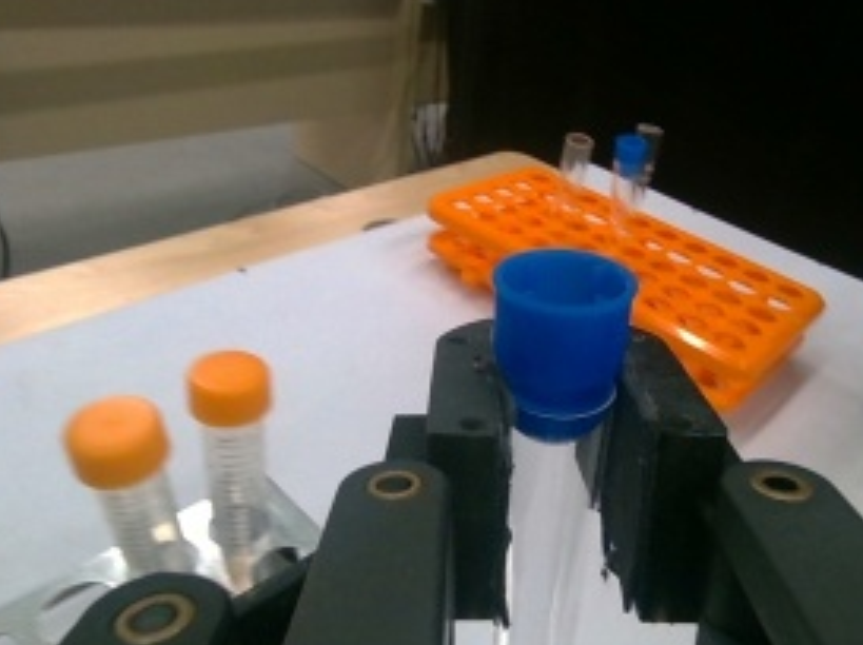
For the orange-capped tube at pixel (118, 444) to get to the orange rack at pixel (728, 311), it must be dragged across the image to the right.
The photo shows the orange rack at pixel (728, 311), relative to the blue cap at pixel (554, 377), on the right.
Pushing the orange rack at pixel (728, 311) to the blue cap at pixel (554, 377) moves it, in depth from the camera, closer
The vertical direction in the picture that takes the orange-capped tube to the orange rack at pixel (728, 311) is up.
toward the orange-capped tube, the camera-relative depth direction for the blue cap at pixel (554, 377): farther
